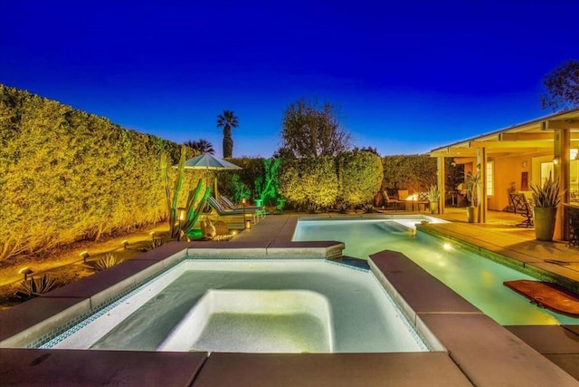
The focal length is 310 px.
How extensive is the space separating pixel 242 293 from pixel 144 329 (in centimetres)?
143

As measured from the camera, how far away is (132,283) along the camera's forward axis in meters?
4.11

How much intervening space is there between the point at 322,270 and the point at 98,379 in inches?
165

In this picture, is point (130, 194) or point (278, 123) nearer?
point (130, 194)

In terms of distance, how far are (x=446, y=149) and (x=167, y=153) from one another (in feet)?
32.9

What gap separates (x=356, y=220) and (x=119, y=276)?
9306 mm

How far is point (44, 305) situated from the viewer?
117 inches

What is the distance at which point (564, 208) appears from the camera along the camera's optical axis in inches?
252

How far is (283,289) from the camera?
15.3ft

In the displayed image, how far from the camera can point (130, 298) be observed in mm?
4035

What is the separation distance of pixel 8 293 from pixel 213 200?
18.1 ft

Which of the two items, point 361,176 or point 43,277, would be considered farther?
point 361,176

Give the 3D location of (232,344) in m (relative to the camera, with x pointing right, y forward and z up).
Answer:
(-0.64, 3.44, -1.70)

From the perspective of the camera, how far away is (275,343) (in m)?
3.44

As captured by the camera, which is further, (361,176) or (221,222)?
(361,176)

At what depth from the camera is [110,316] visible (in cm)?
358

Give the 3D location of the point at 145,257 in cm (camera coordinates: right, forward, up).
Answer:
(-237, 502, -105)

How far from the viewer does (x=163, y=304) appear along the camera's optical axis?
4.26 meters

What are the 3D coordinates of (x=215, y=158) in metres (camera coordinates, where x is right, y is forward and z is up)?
(-2.47, 10.27, 1.18)

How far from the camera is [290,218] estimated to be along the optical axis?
36.7 feet

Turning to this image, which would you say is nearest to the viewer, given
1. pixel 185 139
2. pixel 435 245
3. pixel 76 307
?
pixel 76 307

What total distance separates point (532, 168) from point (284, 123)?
13526 mm

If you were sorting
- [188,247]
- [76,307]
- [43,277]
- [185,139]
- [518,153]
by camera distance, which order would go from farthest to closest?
[185,139], [518,153], [188,247], [43,277], [76,307]
